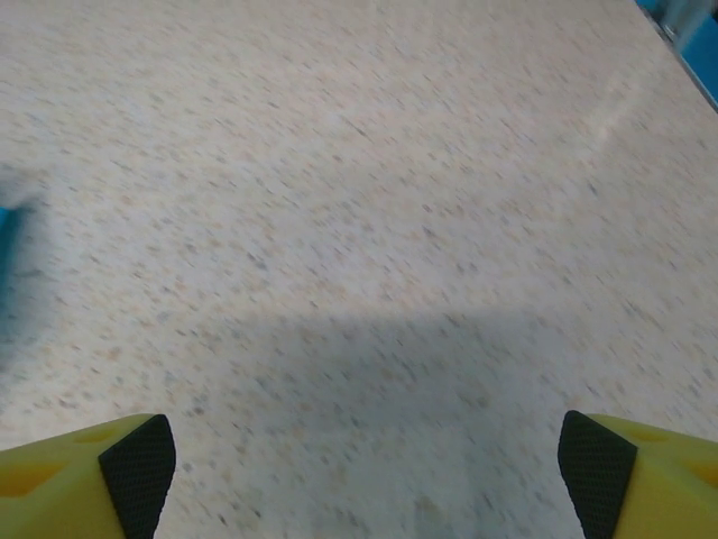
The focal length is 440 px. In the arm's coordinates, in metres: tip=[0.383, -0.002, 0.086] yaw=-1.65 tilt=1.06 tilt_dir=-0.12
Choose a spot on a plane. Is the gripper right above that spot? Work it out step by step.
Plane: at (9, 240)
Going straight down, the gripper lands at: (350, 493)
Error right in the image: about -0.162 m
Error up in the image: about 0.105 m
Image right, in the arm's axes = (cos(yaw), sin(yaw)) = (cos(-1.65), sin(-1.65)) = (-0.079, -0.997)
Image up, in the arm's axes = (-sin(yaw), cos(yaw)) = (0.997, -0.079)
Move = error right * image right + error up * image up = -0.162 * (-0.079, -0.997) + 0.105 * (0.997, -0.079) = (0.117, 0.153) m
Goal = tip + move = (0.383, -0.002) + (0.117, 0.153) = (0.500, 0.151) m
Length of the move = sqrt(0.117^2 + 0.153^2) = 0.193 m
Lined up (within 0.02 m)? 0.193 >= 0.02, so no
